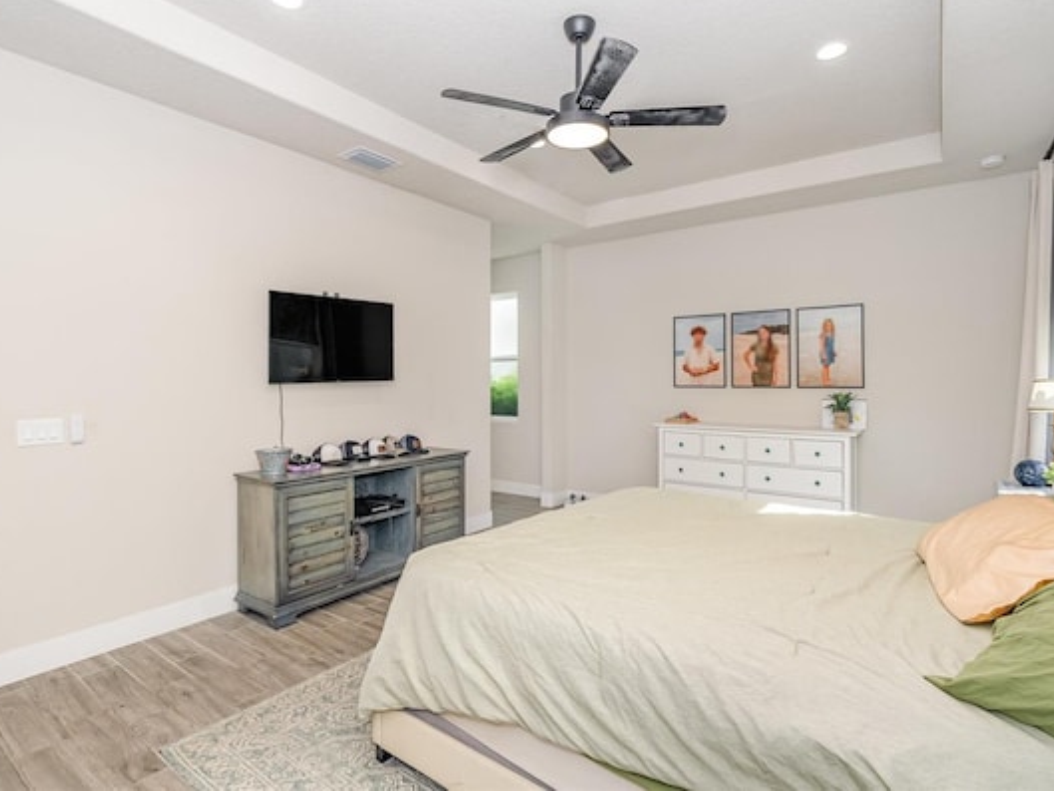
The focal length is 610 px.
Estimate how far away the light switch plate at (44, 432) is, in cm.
285.0
